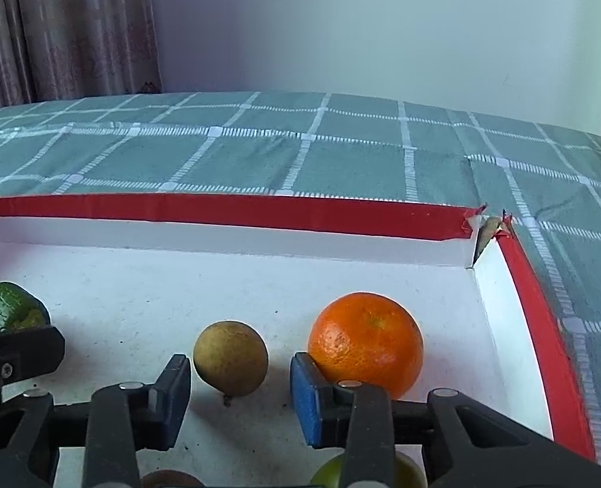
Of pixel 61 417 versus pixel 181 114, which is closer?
pixel 61 417

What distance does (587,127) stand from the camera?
31.18 inches

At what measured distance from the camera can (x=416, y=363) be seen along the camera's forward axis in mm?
154

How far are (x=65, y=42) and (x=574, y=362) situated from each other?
111.9 centimetres

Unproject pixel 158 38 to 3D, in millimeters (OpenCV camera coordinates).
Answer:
(-407, -626, 1161)

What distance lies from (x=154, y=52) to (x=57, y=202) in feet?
3.723

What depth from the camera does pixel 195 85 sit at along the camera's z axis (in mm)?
1200

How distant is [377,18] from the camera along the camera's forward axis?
0.905 meters

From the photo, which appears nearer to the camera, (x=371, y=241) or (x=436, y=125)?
(x=371, y=241)

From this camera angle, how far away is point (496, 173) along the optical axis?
1.144 feet

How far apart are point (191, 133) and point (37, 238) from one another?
0.205 m

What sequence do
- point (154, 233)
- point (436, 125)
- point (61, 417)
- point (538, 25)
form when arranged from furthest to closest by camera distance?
point (538, 25) > point (436, 125) > point (154, 233) > point (61, 417)

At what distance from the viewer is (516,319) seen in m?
0.178

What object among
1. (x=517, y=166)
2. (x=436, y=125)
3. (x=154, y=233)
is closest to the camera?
(x=154, y=233)

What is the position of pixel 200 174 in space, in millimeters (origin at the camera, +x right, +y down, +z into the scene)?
(-78, -56, 336)

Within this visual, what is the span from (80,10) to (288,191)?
3.412 feet

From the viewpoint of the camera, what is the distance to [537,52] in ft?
2.551

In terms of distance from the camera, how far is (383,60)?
0.953 meters

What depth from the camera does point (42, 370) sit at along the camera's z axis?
14.8 centimetres

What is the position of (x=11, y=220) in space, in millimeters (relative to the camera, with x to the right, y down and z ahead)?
(-188, -17, 241)

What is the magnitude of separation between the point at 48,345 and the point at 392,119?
1.334 ft

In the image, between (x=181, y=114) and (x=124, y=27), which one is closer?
(x=181, y=114)

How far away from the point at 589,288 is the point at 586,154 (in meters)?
0.274
